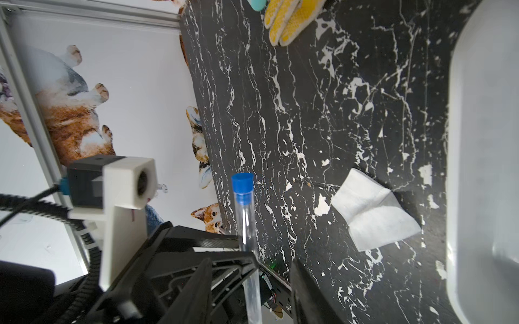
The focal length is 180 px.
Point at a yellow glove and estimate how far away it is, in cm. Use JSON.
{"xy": [289, 15], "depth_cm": 24.9}
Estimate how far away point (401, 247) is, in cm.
22.2
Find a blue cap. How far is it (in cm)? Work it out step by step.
Position in the image: (242, 179)
Edge pixels: (232, 183), (253, 183)
Apparent size = 253 - 232 = 21 px
Actual size ~ 1.5 cm
Depth = focal length * actual size / apparent size = 180 * 1.5 / 21 = 12.9 cm
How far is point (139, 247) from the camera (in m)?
0.16
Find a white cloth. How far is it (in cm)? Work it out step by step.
Position in the image: (366, 204)
Edge pixels: (346, 222), (394, 195)
Apparent size = sqrt((394 - 346)**2 + (222 - 195)**2) = 55 px
Actual size ~ 7.0 cm
Depth = focal length * actual size / apparent size = 180 * 7.0 / 55 = 22.9 cm
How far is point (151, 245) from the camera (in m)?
0.15
